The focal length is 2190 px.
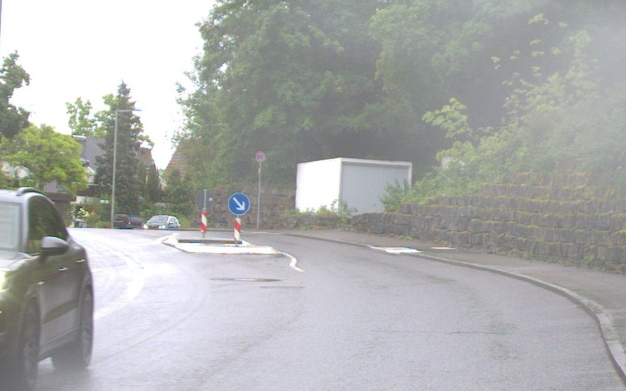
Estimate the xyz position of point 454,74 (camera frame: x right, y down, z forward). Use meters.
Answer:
(4.89, -4.18, 75.74)

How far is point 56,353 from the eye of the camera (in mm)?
18111

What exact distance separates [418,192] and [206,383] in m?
56.5

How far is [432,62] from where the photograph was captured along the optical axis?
78235 millimetres

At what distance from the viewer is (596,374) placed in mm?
21620

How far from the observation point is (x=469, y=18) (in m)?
78.6

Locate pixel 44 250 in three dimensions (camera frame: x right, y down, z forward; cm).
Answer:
(-239, 49, 1959)

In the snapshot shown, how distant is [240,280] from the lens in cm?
5922

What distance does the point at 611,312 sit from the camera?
32.9 meters

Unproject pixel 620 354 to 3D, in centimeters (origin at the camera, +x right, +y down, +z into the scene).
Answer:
(353, 182, 2501)

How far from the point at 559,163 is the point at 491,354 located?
114ft

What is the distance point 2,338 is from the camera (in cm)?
1757

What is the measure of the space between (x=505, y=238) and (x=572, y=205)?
19.7 feet

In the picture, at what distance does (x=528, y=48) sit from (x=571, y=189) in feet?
70.2

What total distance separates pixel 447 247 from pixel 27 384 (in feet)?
169

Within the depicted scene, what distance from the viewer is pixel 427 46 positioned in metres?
76.4

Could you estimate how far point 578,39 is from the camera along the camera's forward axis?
77920 millimetres

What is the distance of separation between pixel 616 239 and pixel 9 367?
3503cm
